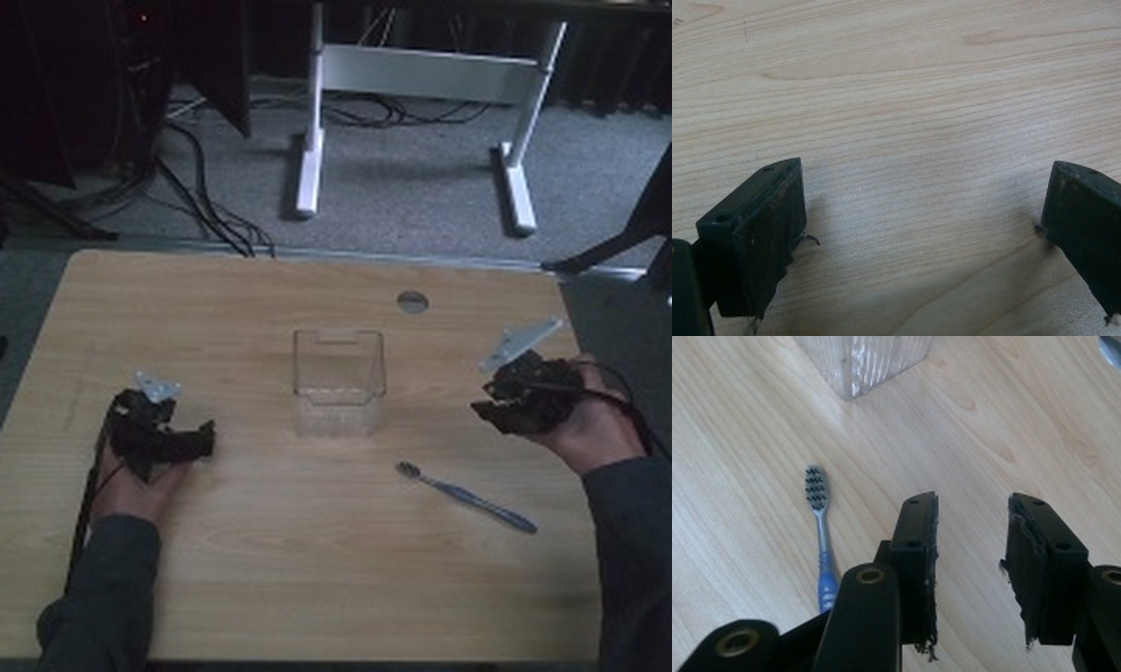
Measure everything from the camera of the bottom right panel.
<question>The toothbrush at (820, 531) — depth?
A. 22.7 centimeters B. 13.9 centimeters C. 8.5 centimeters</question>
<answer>A</answer>
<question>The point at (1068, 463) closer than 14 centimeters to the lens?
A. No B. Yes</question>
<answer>A</answer>
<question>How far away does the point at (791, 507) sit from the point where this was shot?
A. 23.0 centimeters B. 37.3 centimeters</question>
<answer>A</answer>
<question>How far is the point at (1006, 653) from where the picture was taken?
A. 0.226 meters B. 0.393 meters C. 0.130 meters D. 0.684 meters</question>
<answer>A</answer>
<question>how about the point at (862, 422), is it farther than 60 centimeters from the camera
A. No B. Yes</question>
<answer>A</answer>
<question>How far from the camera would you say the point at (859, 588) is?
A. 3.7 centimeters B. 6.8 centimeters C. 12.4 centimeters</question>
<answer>B</answer>
